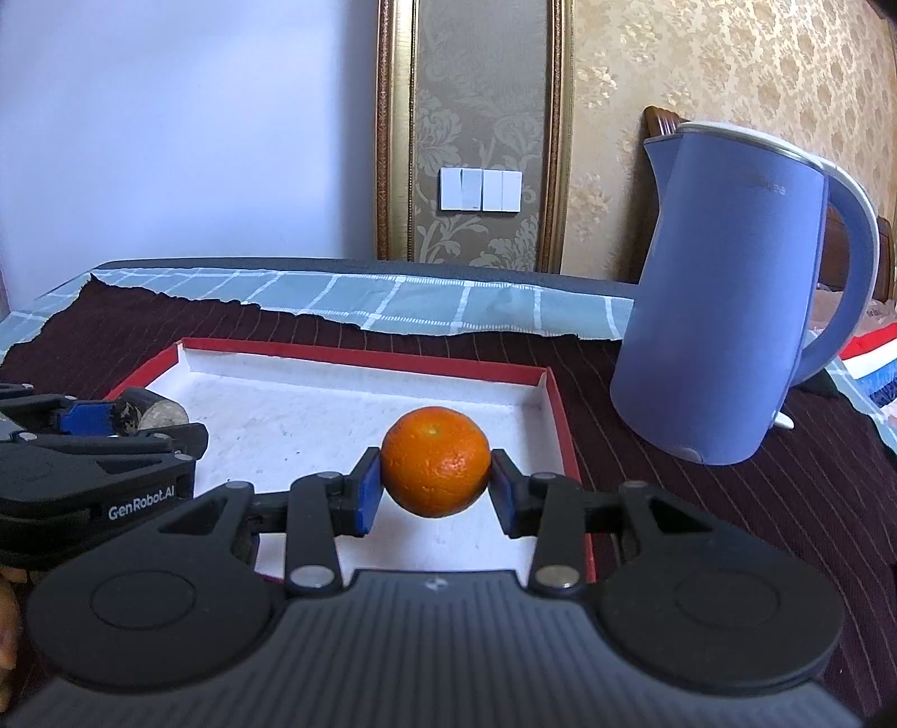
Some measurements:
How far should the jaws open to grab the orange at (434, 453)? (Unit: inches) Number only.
1.4
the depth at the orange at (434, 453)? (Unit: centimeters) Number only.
12.7
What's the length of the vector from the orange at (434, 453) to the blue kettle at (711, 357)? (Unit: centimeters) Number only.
21.1
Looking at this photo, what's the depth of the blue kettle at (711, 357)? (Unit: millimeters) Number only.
232
